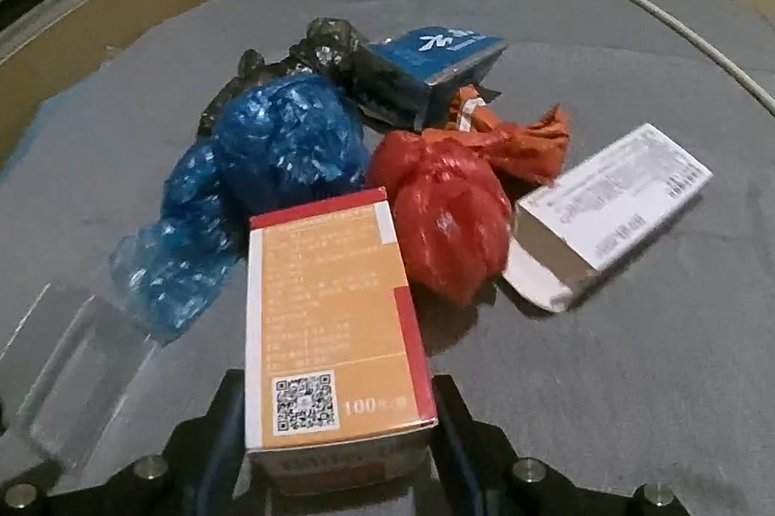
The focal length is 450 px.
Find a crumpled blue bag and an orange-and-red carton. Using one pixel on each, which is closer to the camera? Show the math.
Crumpled blue bag: at (245, 179), depth ≈ 18.4 cm
Orange-and-red carton: at (334, 326), depth ≈ 11.2 cm
Depths: 11.2 < 18.4
Closer to the camera: orange-and-red carton
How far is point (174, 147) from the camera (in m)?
0.30
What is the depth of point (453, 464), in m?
0.08
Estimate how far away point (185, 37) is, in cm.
46.9
